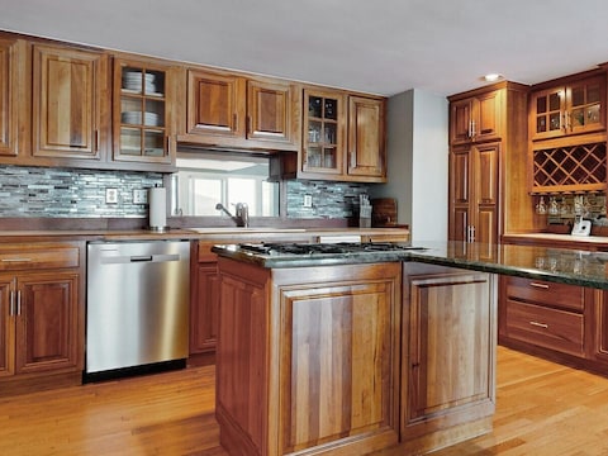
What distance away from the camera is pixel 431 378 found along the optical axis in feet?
6.87

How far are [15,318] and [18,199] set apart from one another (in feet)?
3.05

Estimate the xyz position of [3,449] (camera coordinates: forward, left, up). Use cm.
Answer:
(210, 132, -97)

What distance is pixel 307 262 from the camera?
1.76 metres

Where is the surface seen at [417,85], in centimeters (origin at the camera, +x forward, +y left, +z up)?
(412, -97, 122)

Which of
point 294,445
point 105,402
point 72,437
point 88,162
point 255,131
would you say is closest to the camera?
point 294,445

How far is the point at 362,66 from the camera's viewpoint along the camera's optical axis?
363 cm

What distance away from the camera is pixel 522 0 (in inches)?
99.0

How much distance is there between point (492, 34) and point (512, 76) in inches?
39.2

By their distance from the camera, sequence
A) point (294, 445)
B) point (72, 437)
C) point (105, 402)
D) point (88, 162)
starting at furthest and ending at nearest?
point (88, 162) > point (105, 402) > point (72, 437) > point (294, 445)

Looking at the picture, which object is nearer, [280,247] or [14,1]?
[280,247]

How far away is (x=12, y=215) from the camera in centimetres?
323

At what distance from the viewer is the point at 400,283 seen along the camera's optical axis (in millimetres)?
1998

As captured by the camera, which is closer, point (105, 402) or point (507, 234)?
point (105, 402)

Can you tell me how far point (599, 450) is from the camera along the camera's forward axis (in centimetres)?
214

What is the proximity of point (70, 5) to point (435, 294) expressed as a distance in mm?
2420

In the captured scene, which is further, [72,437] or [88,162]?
[88,162]

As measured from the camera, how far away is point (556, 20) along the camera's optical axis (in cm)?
276

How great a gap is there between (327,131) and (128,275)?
7.06ft

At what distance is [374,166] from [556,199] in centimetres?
160

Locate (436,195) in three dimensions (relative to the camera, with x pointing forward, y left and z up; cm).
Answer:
(439, -121, 30)

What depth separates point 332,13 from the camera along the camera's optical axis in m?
2.68

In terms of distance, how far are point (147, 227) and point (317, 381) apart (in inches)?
89.9
